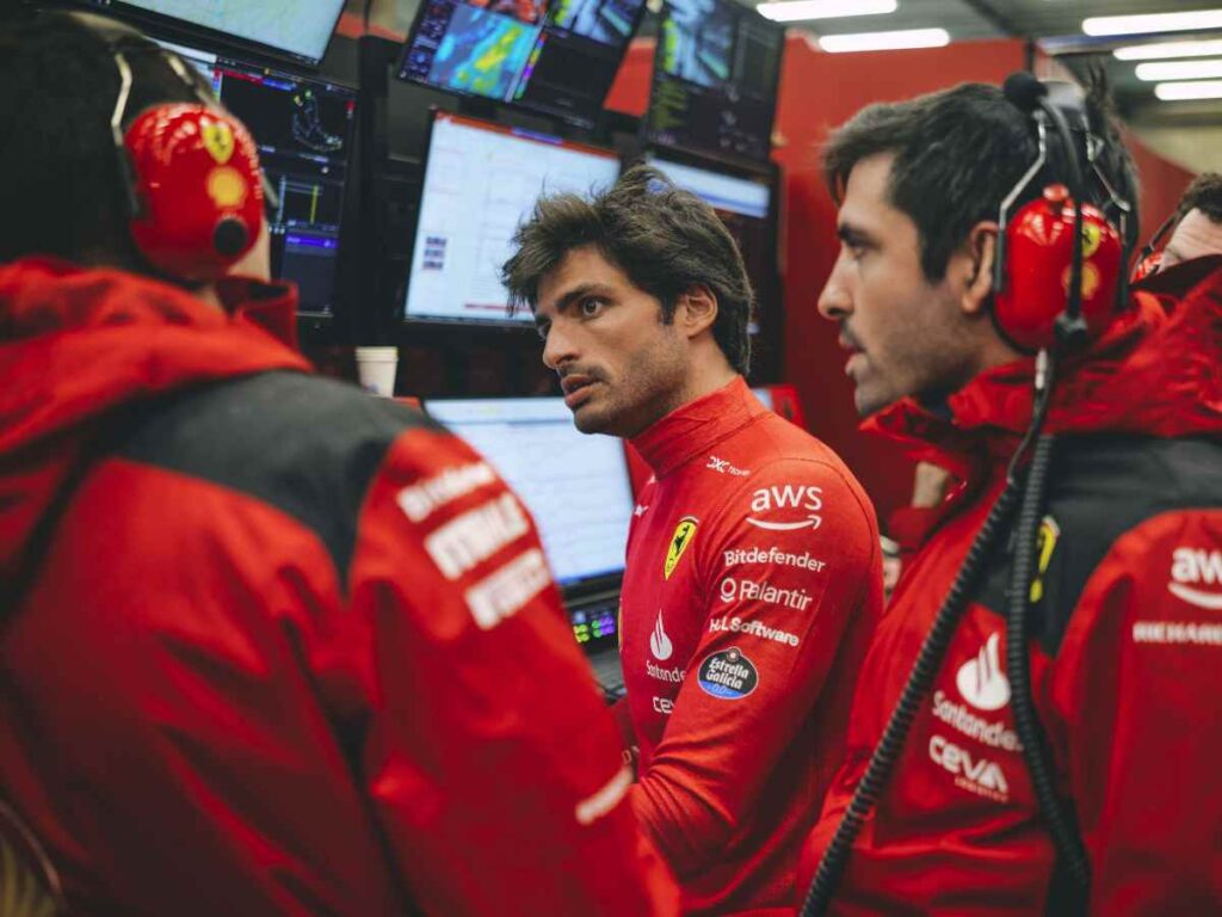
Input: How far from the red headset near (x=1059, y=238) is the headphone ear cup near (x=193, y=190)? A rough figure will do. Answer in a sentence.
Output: The distance is about 0.6 metres.
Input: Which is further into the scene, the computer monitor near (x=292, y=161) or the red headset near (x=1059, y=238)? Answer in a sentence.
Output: That would be the computer monitor.
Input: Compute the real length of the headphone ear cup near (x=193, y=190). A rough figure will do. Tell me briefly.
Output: Somewhere around 0.1 metres.
